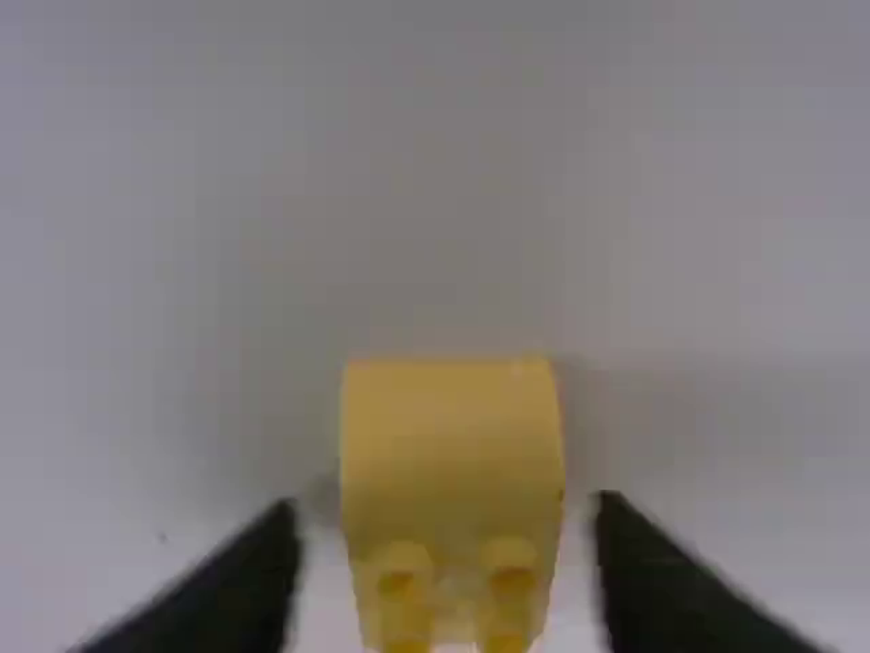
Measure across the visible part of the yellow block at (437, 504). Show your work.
Real size ≈ 3.2 cm
Edges: (341, 504), (564, 504)
Size in pixels = 564 − 341 = 223 px
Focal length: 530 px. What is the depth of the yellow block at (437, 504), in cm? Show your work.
Distance = focal length × real size ÷ size in pixels = 530 × 3.2 ÷ 223 = 7.6 cm
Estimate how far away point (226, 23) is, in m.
0.062
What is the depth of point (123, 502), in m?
0.102
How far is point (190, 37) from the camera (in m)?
0.063
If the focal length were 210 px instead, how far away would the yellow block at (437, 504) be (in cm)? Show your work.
Distance = focal length × real size ÷ size in pixels = 210 × 3.2 ÷ 223 = 3.0 cm
